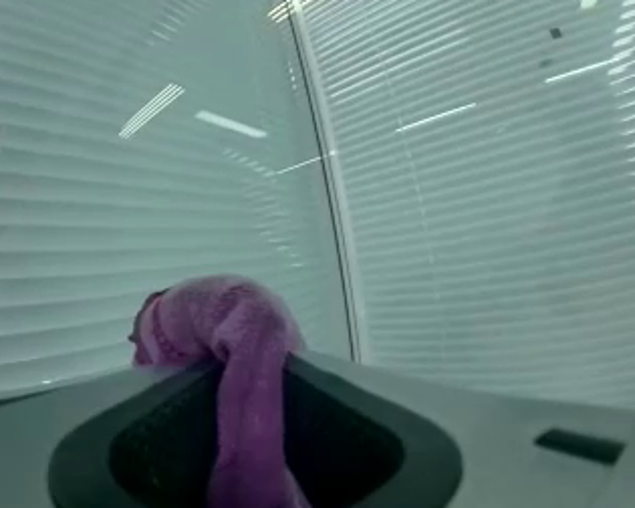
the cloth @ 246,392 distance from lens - 10 cm
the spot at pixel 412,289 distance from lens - 62 cm
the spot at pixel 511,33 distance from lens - 46 cm
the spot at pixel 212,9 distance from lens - 40 cm
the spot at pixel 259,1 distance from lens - 54 cm
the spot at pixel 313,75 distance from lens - 66 cm
